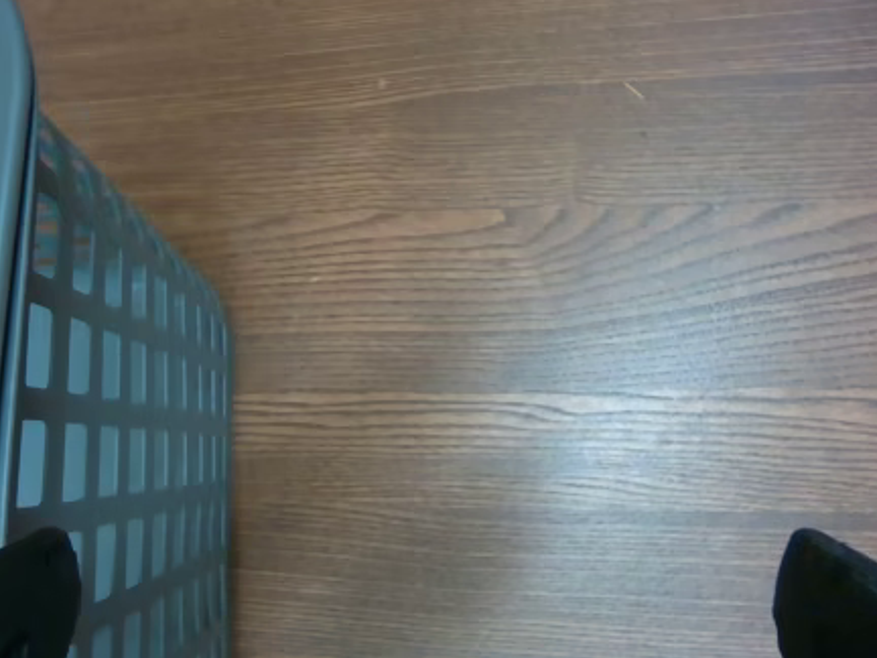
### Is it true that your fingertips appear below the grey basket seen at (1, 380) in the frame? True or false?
true

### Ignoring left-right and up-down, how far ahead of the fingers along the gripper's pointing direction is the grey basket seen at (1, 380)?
approx. 6.9 centimeters

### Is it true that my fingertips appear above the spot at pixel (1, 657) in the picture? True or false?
true

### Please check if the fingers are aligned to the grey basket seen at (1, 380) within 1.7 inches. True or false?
false

